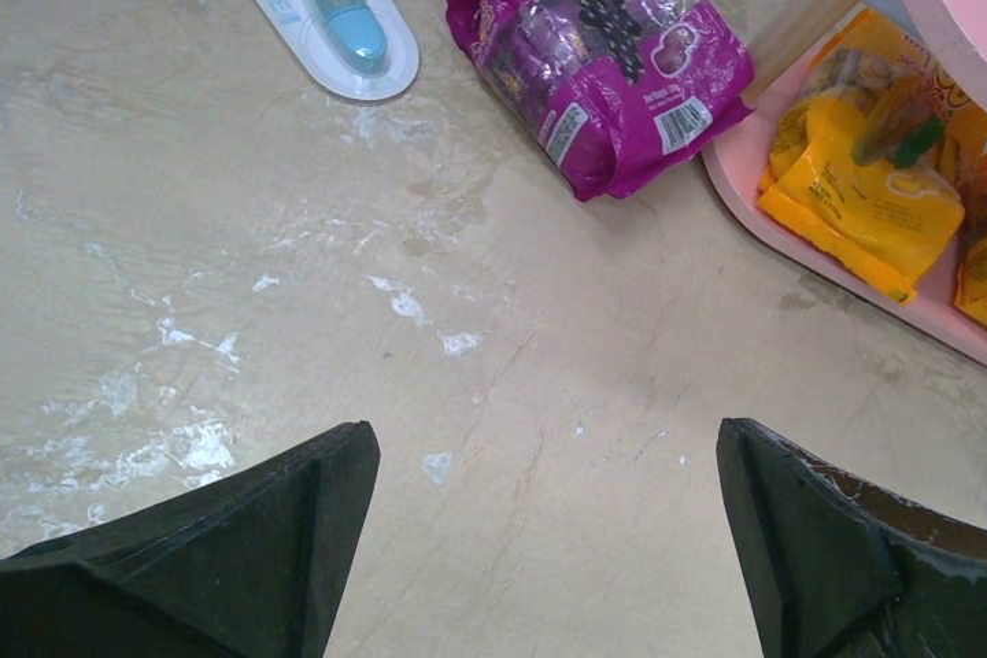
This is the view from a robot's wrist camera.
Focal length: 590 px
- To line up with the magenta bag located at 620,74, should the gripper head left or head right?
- right
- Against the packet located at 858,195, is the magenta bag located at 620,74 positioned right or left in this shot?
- left
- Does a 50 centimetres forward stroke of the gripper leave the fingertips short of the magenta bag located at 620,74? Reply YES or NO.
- NO
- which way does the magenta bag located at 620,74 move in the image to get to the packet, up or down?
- down
